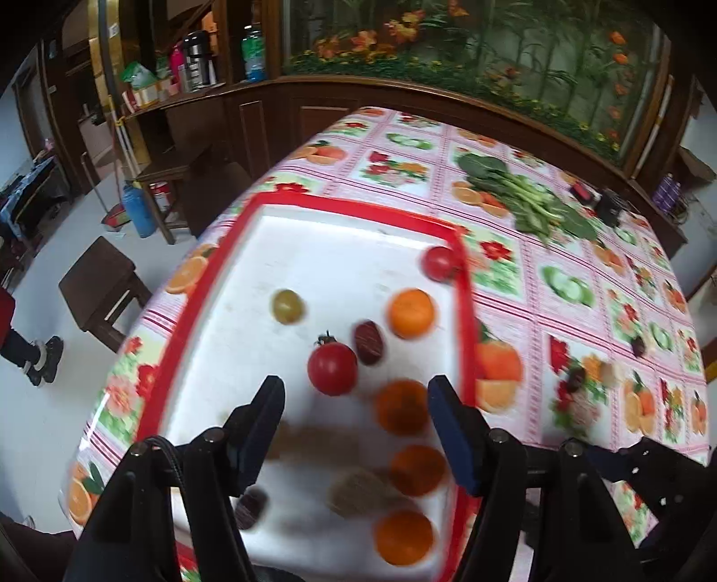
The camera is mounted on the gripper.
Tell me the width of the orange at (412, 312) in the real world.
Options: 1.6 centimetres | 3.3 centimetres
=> 3.3 centimetres
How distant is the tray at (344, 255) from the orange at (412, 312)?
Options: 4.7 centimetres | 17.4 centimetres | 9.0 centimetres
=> 9.0 centimetres
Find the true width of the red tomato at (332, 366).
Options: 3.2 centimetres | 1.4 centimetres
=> 3.2 centimetres
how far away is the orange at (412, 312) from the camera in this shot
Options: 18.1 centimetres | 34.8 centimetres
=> 18.1 centimetres
